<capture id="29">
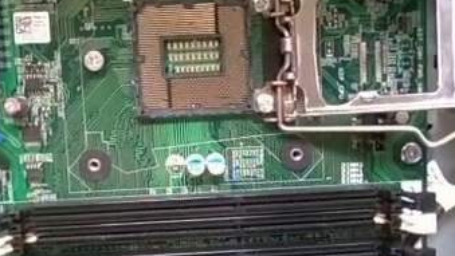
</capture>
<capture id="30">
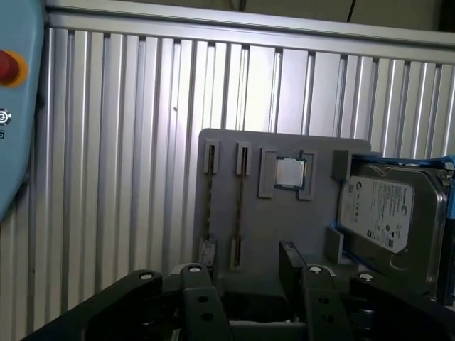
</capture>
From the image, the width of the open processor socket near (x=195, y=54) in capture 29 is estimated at 0.04 m.
